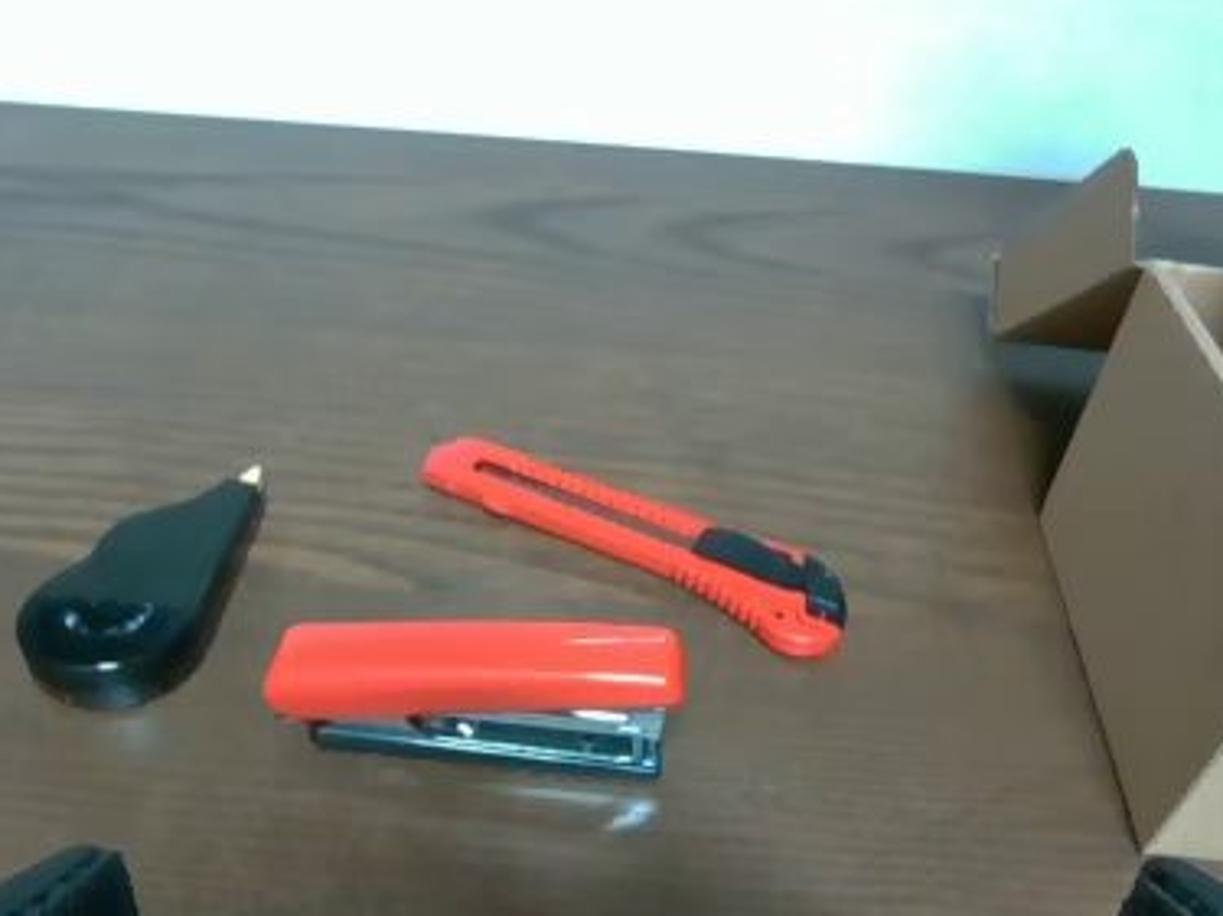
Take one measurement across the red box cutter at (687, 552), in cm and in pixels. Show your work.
Actual span ≈ 14.3 cm
Edges: (454, 440), (843, 627)
Span in the image = √((843 − 454)² + (627 − 440)²) = 432 px
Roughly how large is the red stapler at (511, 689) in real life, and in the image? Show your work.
Actual span ≈ 9.9 cm
Edges: (273, 668), (672, 704)
Span in the image = √((672 − 273)² + (704 − 668)²) = 401 px
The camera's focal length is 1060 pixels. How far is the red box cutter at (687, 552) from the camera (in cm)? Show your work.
Depth = focal length × actual span / span in the image = 1060 × 14.3 / 432 = 35.1 cm
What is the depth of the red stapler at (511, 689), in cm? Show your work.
Depth = focal length × actual span / span in the image = 1060 × 9.9 / 401 = 26.2 cm
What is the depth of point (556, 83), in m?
0.570
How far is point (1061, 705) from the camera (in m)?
0.307
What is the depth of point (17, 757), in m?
0.269
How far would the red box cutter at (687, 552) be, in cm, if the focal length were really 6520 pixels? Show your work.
Depth = focal length × actual span / span in the image = 6520 × 14.3 / 432 = 215.8 cm
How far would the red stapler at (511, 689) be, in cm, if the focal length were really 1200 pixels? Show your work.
Depth = focal length × actual span / span in the image = 1200 × 9.9 / 401 = 29.6 cm
